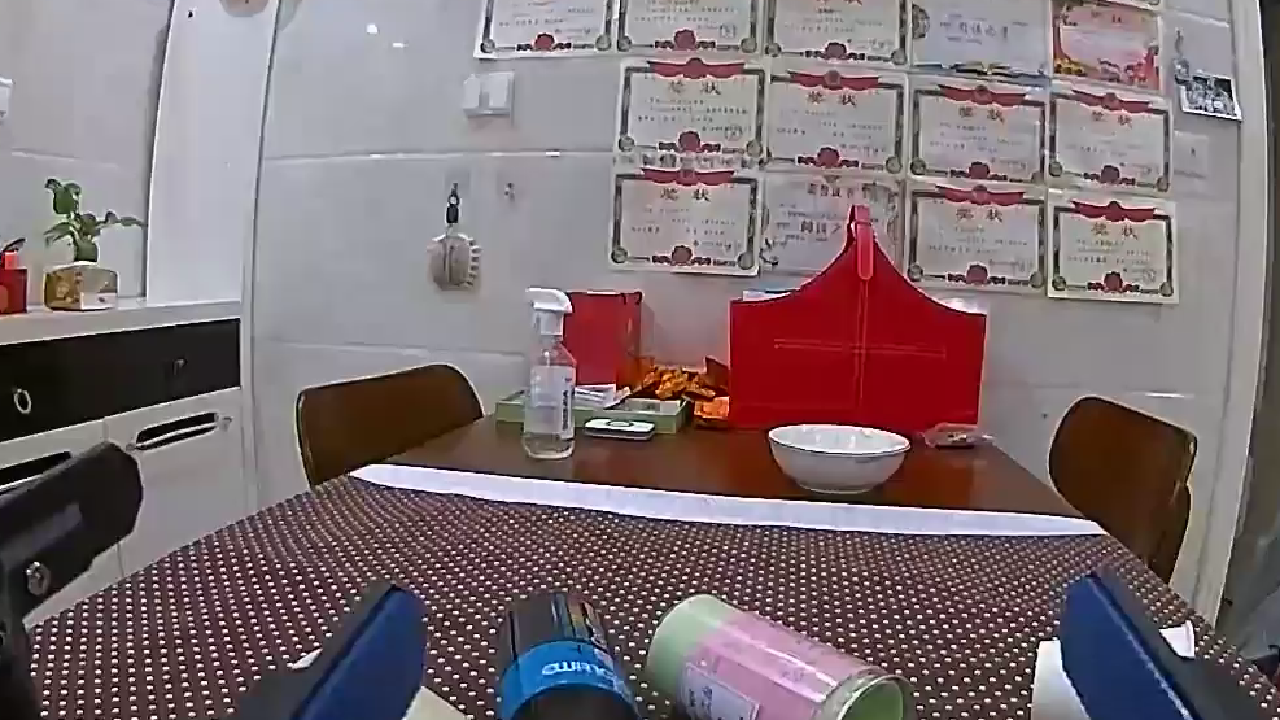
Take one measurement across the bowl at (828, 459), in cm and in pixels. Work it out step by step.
True size ~ 14.8 cm
Edges: (776, 459), (903, 459)
Apparent size = 903 - 776 = 127 px
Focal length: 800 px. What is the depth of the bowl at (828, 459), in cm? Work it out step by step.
Distance = focal length * true size / apparent size = 800 * 14.8 / 127 = 93.2 cm
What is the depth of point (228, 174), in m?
1.526
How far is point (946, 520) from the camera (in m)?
0.805
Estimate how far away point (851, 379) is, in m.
1.283
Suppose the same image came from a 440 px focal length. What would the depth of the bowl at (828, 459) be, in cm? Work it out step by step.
Distance = focal length * true size / apparent size = 440 * 14.8 / 127 = 51.3 cm
